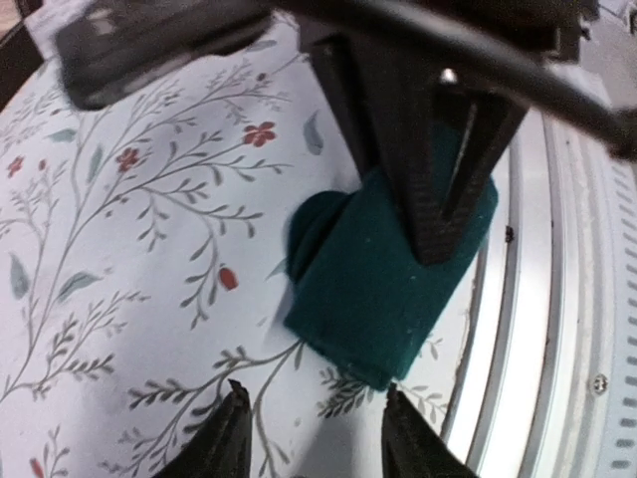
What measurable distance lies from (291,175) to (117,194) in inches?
3.51

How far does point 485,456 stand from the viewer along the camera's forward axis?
0.346 feet

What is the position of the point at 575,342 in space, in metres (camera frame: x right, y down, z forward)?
(0.125, 0.052, 0.124)

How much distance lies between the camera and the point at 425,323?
0.098 metres

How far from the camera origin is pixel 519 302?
134mm

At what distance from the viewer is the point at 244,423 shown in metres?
0.087

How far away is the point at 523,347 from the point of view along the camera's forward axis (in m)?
0.125

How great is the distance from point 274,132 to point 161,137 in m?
0.062

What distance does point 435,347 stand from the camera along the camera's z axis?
0.413 ft

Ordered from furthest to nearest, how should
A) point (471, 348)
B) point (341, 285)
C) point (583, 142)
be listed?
point (583, 142), point (471, 348), point (341, 285)

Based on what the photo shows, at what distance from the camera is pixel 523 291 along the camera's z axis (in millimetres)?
137

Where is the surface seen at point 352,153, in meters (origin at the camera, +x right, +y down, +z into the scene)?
(0.013, -0.028, 0.113)

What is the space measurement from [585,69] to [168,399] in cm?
40.3

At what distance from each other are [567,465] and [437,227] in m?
0.131

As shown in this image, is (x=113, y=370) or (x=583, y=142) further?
(x=583, y=142)

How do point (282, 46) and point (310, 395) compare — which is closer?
point (310, 395)

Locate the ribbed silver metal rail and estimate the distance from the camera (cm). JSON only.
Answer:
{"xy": [557, 300], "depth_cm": 13.4}

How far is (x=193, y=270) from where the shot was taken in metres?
0.136
